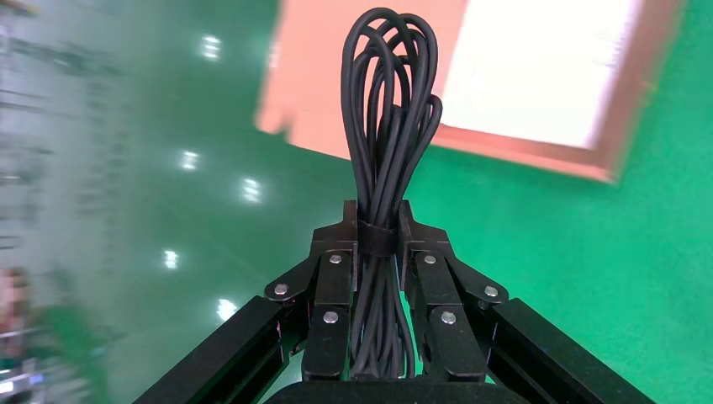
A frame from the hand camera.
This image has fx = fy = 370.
distance camera to the point at 695,284 (inches) = 11
shallower of the point at 377,304 and the point at 485,323 = point at 485,323
the point at 695,284 distance from the point at 377,304 (inches) = 11
the point at 389,218 camera depth (inches) = 6
